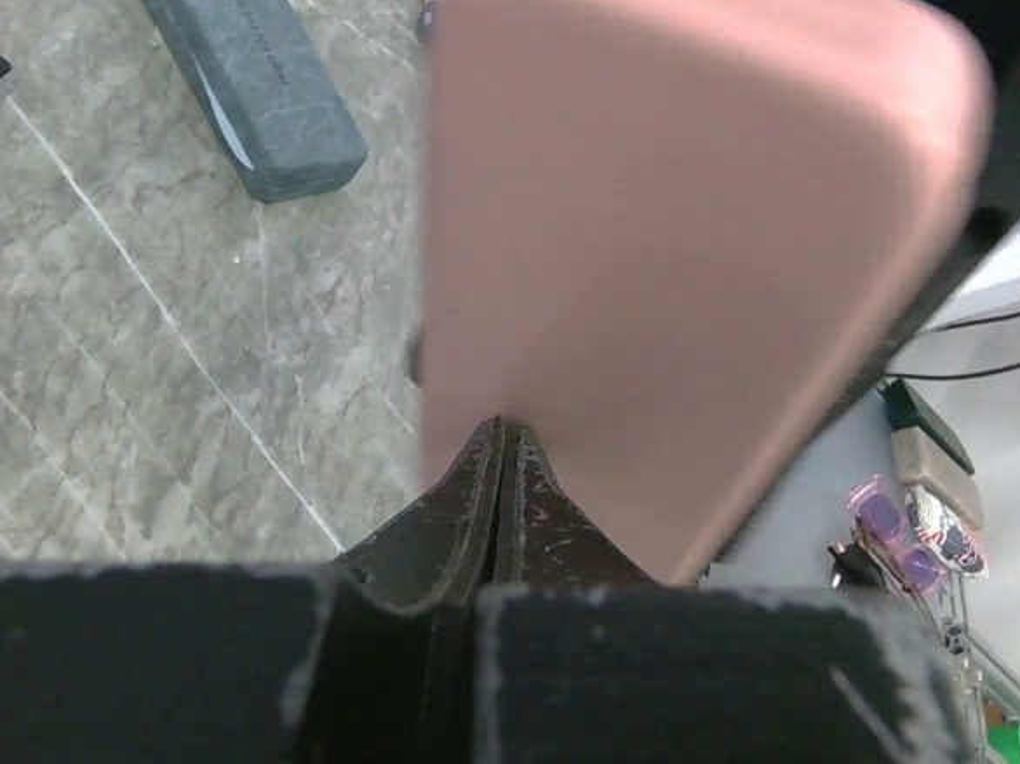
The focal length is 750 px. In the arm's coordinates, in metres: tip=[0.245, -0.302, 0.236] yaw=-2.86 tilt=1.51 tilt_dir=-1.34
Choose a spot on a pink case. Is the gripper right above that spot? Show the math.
Pink case: at (709, 107)
Going straight down, the gripper lands at: (510, 439)
Error right in the image ≈ -0.029 m, after correcting for the viewing angle (in raw pixels, the point is right of the landing spot)
Error up in the image ≈ 0.005 m
Image right, in the arm's axes = (cos(yaw), sin(yaw)) = (cos(-2.86), sin(-2.86)) = (-0.961, -0.278)
Image up, in the arm's axes = (-sin(yaw), cos(yaw)) = (0.278, -0.961)
Move = error right × image right + error up × image up = -0.029 × (-0.961, -0.278) + 0.005 × (0.278, -0.961) = (0.029, 0.003) m
New position = tip + move = (0.245, -0.302) + (0.029, 0.003) = (0.274, -0.299) m
Length of the move = √(0.029² + 0.003²) = 0.029 m
Lined up (within 0.02 m)? 0.029 ≥ 0.02, so no
